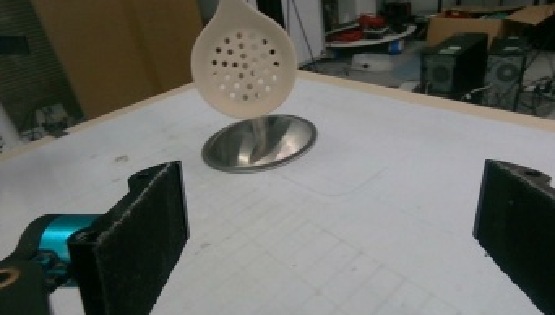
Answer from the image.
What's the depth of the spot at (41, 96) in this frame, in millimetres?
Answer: 2298 mm
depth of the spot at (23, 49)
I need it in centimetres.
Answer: 43.8 cm
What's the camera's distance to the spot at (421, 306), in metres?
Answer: 0.217 m
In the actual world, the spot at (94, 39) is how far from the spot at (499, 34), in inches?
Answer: 90.9 in
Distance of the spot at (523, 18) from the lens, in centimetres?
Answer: 208.3 cm
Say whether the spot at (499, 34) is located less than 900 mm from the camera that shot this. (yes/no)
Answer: no
